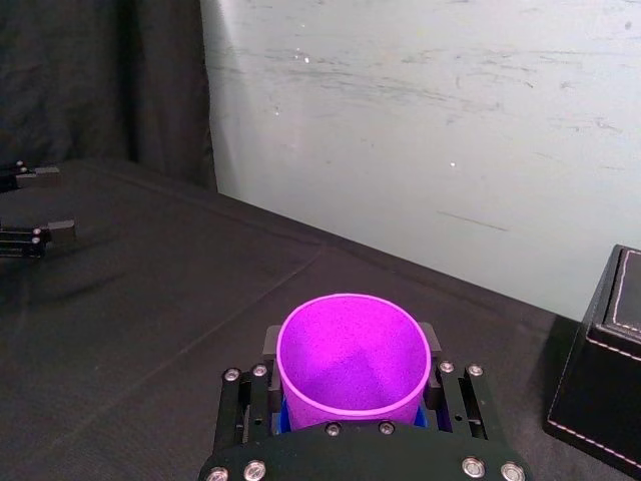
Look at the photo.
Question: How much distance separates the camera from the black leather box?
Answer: 24 cm.

